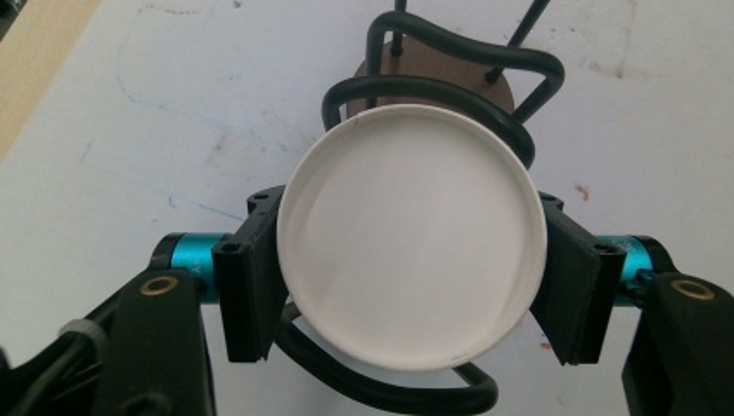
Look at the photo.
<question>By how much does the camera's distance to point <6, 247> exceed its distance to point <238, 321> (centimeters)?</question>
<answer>14.9 centimetres</answer>
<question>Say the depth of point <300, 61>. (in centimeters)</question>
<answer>25.7 centimetres</answer>
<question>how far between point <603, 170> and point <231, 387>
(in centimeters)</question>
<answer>26.4 centimetres</answer>
